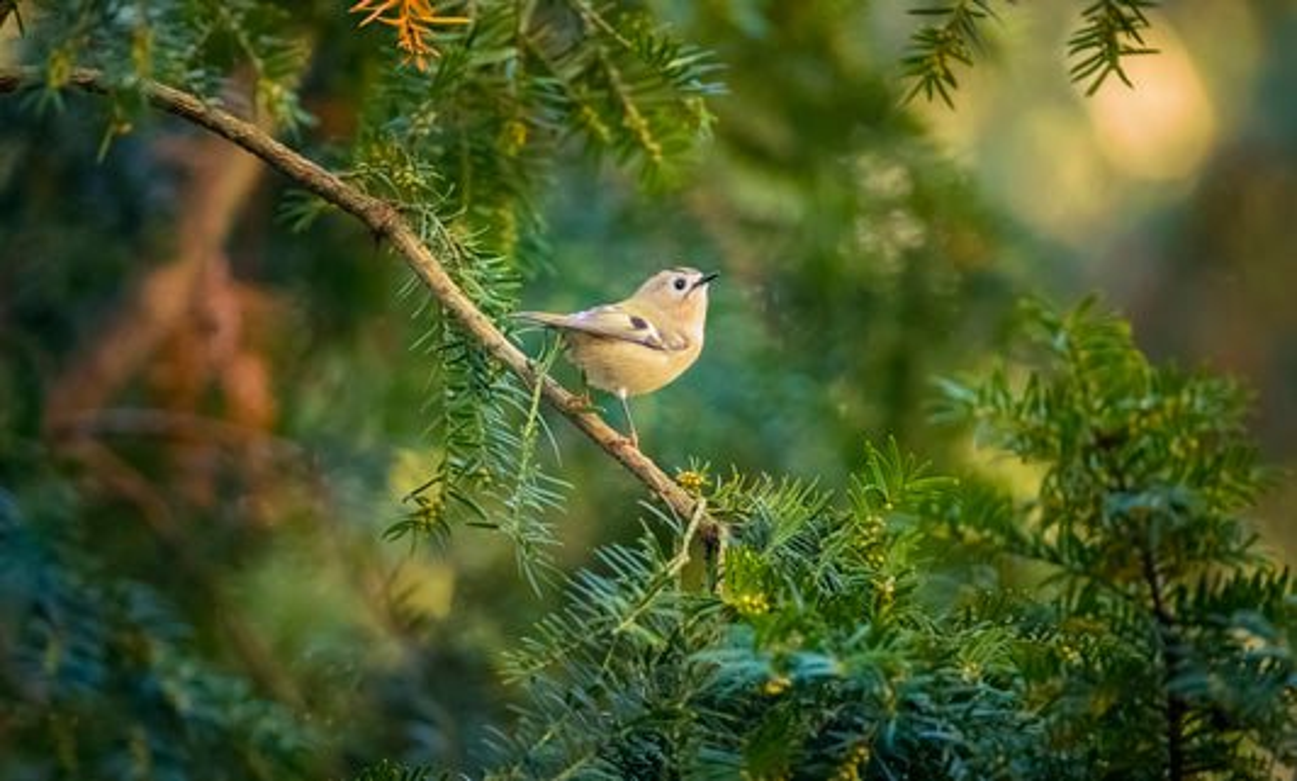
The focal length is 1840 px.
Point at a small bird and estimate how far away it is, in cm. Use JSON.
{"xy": [636, 336], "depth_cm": 71.6}
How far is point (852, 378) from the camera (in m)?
0.876
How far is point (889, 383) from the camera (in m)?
0.863
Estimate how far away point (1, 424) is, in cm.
73.5
